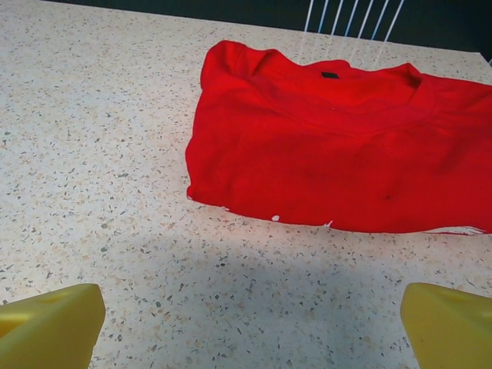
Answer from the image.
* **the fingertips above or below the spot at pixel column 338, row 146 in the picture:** below
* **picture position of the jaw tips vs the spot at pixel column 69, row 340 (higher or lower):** higher
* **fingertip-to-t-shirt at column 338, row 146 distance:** 15 centimeters
